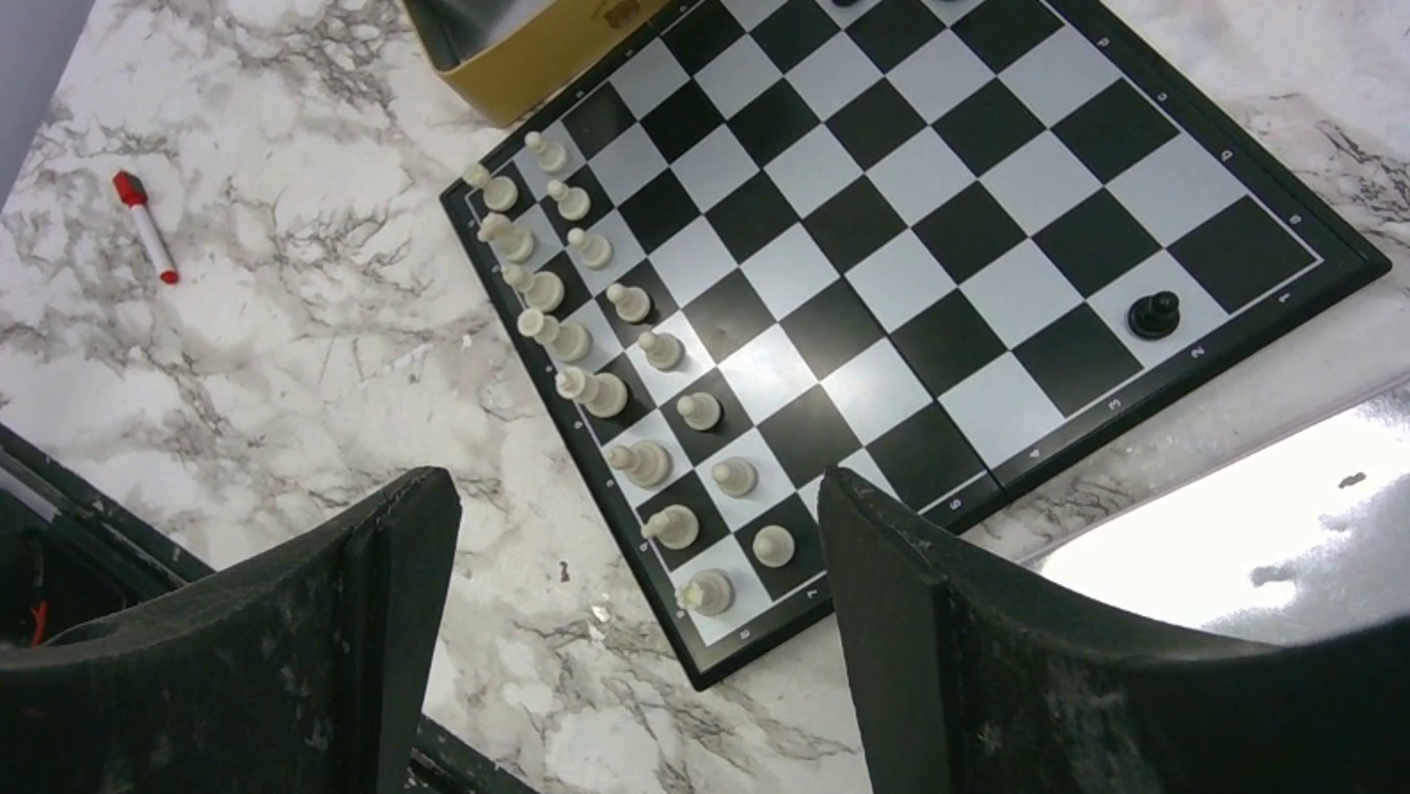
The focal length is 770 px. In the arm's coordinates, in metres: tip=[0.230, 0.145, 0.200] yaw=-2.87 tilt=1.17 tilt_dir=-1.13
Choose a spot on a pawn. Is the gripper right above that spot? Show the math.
Pawn: pixel (570, 198)
Spot straight below the gripper: (814, 539)
Error right in the image ≈ -0.105 m
Error up in the image ≈ 0.163 m
Image right, in the arm's axes = (cos(yaw), sin(yaw)) = (cos(-2.87), sin(-2.87)) = (-0.963, -0.268)
Image up, in the arm's axes = (-sin(yaw), cos(yaw)) = (0.268, -0.963)
Move = error right * image right + error up * image up = -0.105 * (-0.963, -0.268) + 0.163 * (0.268, -0.963) = (0.145, -0.129) m
New position = tip + move = (0.230, 0.145) + (0.145, -0.129) = (0.375, 0.016) m
Length of the move = sqrt(0.145^2 + (-0.129)^2) = 0.194 m
Lined up (within 0.02 m)? 0.194 >= 0.02, so no
